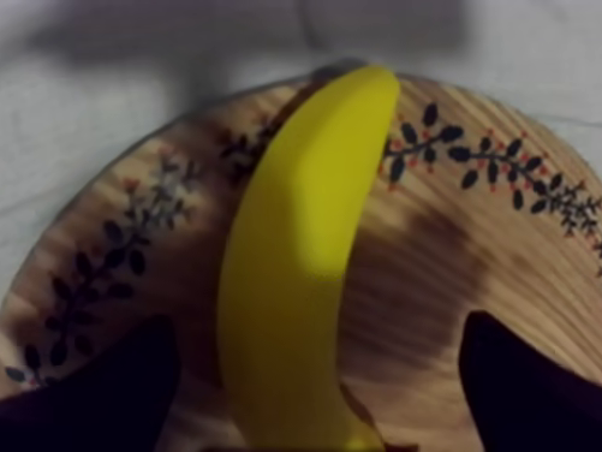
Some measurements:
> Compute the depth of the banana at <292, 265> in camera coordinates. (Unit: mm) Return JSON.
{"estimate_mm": 108}
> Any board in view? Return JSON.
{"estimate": true}
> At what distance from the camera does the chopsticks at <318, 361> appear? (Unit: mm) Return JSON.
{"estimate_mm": null}
